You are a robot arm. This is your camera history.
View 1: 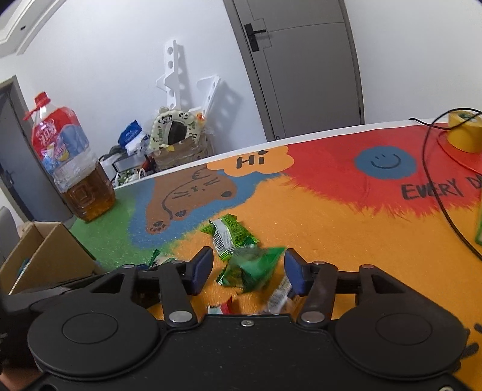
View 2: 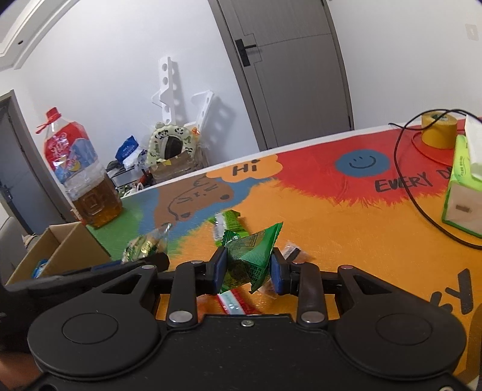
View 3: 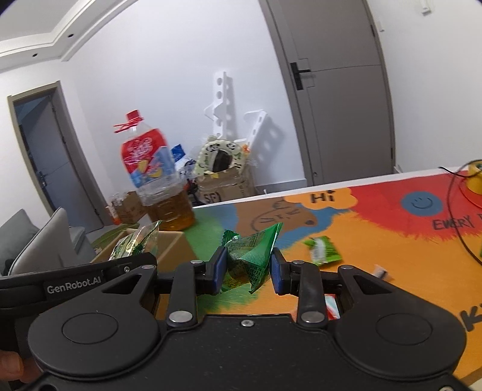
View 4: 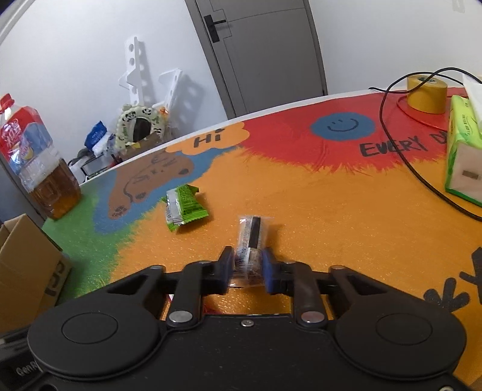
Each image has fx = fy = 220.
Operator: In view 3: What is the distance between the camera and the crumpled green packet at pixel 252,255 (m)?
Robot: 0.13
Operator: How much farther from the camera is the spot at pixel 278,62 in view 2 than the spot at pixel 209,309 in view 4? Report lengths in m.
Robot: 1.36
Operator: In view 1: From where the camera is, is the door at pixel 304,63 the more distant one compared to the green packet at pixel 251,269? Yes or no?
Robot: Yes
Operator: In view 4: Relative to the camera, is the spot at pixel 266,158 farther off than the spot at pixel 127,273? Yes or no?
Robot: Yes
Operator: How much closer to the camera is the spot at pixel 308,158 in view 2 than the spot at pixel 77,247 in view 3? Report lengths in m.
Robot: 0.80
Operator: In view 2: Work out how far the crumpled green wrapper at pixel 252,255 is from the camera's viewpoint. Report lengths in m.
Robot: 0.13
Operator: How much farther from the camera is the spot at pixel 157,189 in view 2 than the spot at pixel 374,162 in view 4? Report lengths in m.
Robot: 0.28
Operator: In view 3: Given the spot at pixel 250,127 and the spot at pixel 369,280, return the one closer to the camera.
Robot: spot at pixel 369,280
